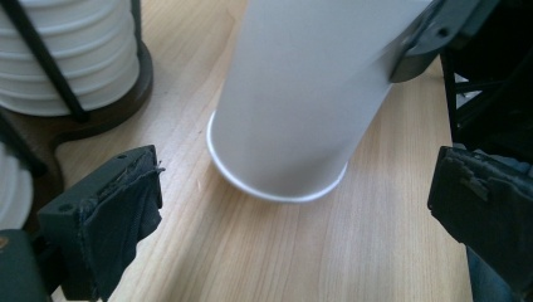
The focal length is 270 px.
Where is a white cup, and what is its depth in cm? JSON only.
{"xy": [308, 84], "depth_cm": 9.8}
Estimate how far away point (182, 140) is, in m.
0.186
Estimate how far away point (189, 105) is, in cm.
20.2
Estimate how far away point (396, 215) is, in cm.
20.6
